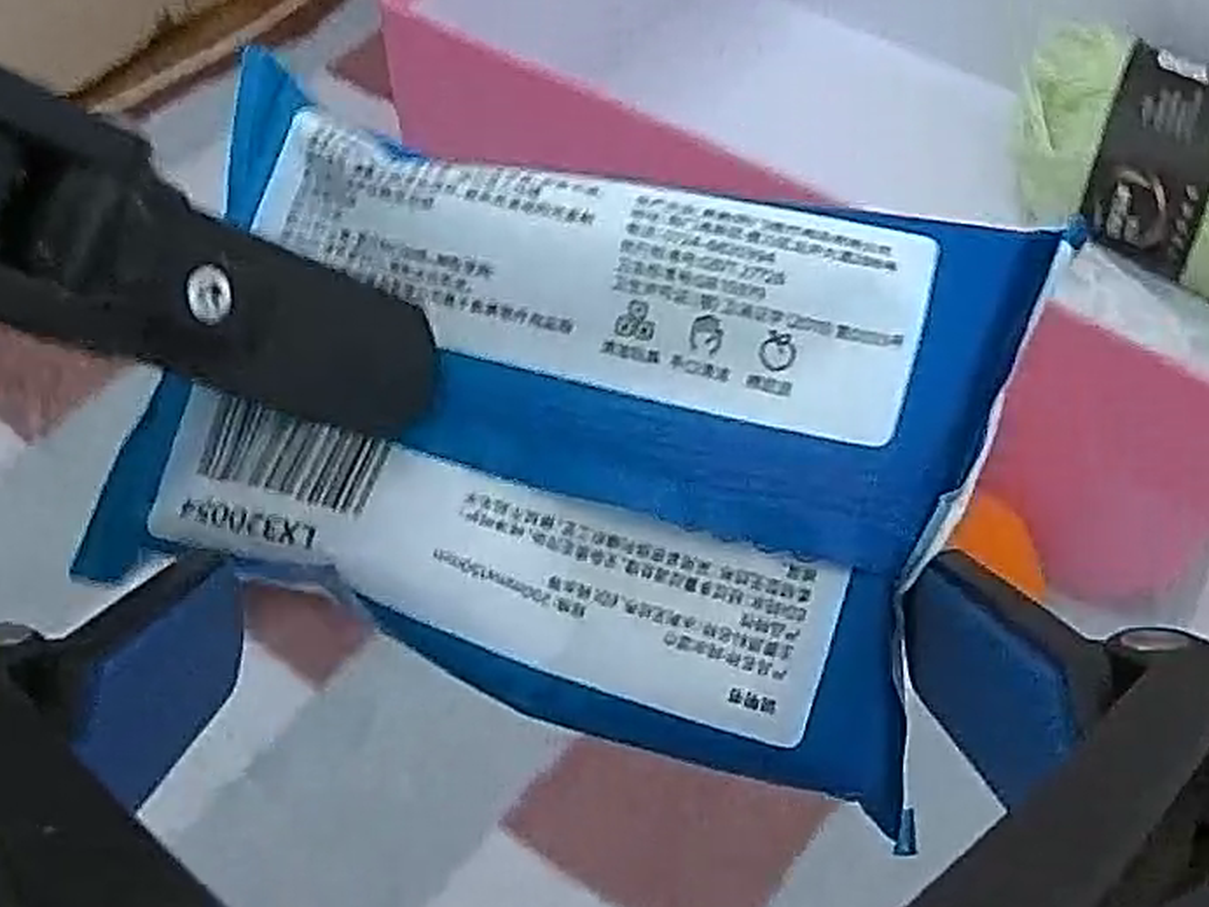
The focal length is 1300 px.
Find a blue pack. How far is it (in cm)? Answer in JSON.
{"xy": [701, 436], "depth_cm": 15.4}
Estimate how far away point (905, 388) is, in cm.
15.0
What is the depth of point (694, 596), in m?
0.149
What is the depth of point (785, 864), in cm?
31.0
